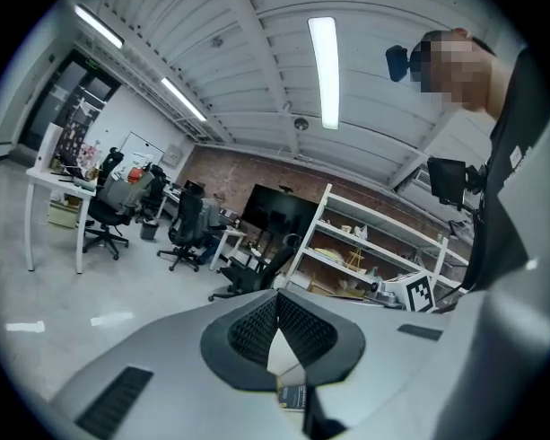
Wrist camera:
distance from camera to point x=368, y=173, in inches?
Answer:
Roughly 91.3in.
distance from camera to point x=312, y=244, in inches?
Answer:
Roughly 88.7in.
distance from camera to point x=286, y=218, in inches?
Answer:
Roughly 82.0in.
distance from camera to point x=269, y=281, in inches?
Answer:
Roughly 53.6in.
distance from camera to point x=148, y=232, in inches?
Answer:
Roughly 68.2in.
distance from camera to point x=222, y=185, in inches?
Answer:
Roughly 123.5in.
